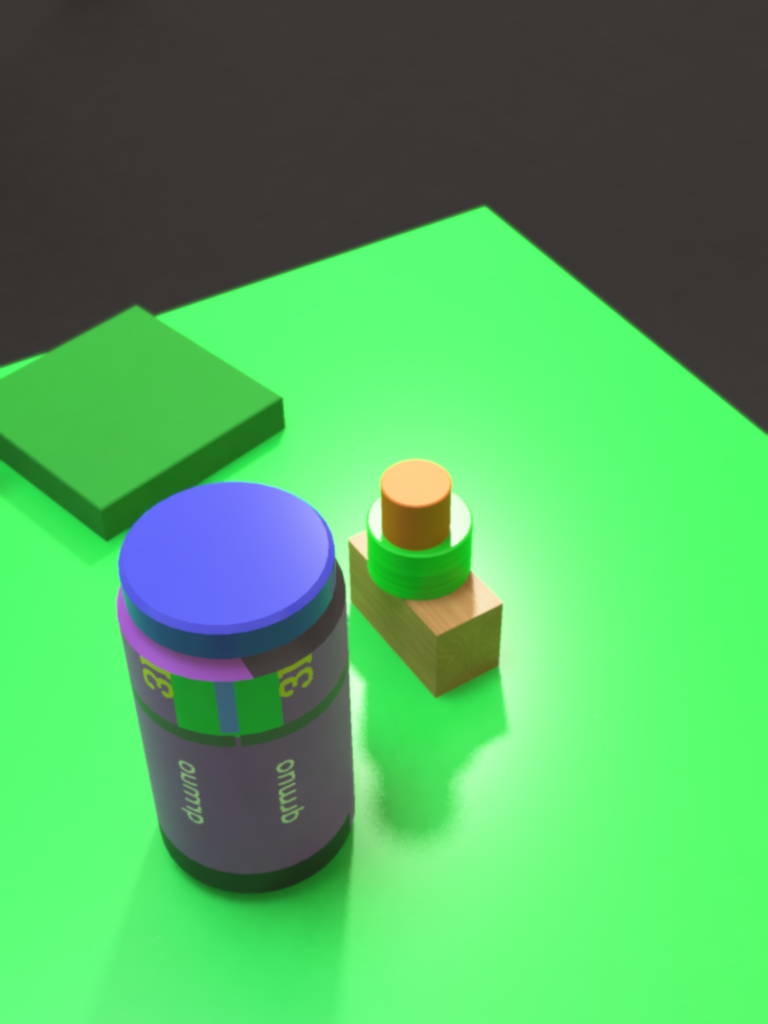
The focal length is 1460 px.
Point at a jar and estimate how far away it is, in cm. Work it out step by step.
Pixel: (241, 682)
Edge pixels: (132, 692), (349, 683)
Size in the image = √((349 - 132)² + (692 - 683)²) = 217 px
Real size ≈ 7.2 cm
Distance = focal length × real size / size in the image = 1460 × 7.2 / 217 = 48.4 cm
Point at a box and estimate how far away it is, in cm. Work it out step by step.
Pixel: (129, 419)
Edge pixels: (25, 478), (216, 356)
Size in the image = √((216 - 25)² + (478 - 356)²) = 227 px
Real size ≈ 11.3 cm
Distance = focal length × real size / size in the image = 1460 × 11.3 / 227 = 72.7 cm
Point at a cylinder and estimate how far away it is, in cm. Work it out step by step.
Pixel: (416, 505)
Edge pixels: (416, 460), (416, 550)
Size in the image = 550 - 460 = 90 px
Real size ≈ 3.5 cm
Distance = focal length × real size / size in the image = 1460 × 3.5 / 90 = 56.8 cm
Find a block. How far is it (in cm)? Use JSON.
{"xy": [431, 628], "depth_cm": 57.3}
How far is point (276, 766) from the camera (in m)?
0.477
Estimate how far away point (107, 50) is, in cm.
279.1
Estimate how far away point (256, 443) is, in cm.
71.1
